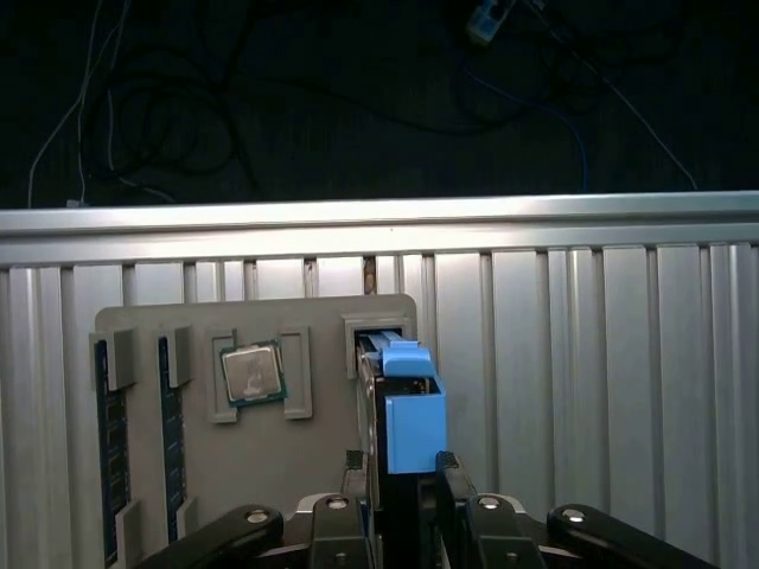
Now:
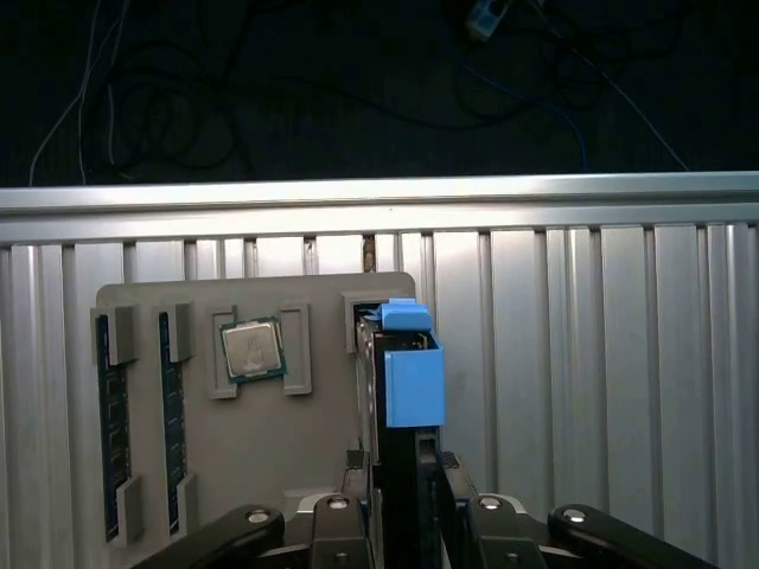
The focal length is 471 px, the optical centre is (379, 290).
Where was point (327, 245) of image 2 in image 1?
[328, 266]
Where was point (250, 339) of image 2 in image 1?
[250, 363]
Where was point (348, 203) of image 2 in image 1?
[348, 224]
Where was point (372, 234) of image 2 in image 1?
[373, 255]
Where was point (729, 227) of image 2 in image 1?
[732, 247]
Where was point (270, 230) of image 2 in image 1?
[270, 252]
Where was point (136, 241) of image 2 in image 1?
[136, 263]
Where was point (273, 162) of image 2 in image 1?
[273, 168]
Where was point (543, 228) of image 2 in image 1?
[545, 248]
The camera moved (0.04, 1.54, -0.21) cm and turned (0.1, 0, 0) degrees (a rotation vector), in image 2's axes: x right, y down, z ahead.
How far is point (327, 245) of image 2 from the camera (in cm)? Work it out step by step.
Same point in image 1: (328, 266)
Lens distortion: small
Corrected for the turn = (328, 266) rotated by (-0.1, 0, 0) degrees = (328, 267)
Disparity in y = 267 - 245 = 22 px
Pixels from centre = 267 - 290 = -23 px
Depth = (focal length * move down - pixels from centre * move ahead) / disparity = (471 * 1.54 - (-23) * (-0.21)) / 22 = (725.34 - 4.83) / 22 = 720.51 / 22 = 32.8 cm
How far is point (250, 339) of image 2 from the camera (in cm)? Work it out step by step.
Same point in image 1: (250, 363)
Lens distortion: small
Corrected for the turn = (250, 363) rotated by (-0.1, 0, 0) degrees = (250, 364)
Disparity in y = 364 - 339 = 25 px
Pixels from centre = 364 - 290 = 74 px
Depth = (focal length * move down - pixels from centre * move ahead) / disparity = (471 * 1.54 - 74 * (-0.21)) / 25 = (725.34 - (-15.54)) / 25 = 740.88 / 25 = 29.6 cm
